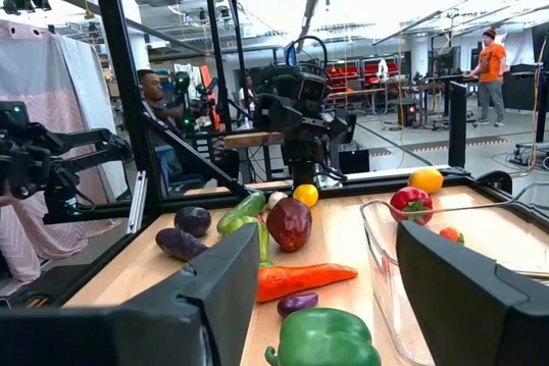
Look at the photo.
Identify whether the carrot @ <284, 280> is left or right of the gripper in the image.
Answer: left
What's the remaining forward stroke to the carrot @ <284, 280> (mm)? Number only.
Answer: 241
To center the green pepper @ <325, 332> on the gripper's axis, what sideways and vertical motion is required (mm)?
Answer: right by 13; down by 138
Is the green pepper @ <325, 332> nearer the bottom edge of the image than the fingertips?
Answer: Yes.
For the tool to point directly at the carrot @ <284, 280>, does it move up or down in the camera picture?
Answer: down
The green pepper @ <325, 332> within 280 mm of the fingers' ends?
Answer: Yes.
